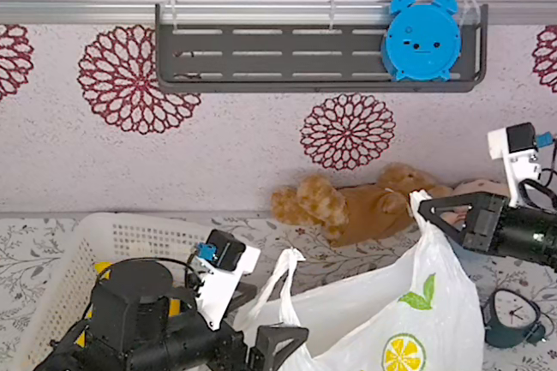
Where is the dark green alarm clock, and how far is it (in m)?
(518, 320), 1.038 m
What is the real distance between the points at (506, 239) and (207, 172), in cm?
64.9
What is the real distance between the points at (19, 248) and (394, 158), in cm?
72.4
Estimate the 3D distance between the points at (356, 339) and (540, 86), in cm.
63.9
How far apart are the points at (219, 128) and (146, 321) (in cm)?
65.5
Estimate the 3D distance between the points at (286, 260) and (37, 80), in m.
0.61
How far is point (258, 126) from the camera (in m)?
1.14
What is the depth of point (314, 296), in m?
0.80
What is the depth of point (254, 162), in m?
1.20
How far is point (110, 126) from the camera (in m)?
1.13
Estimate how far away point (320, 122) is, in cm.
113.4
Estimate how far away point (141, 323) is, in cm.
55.6
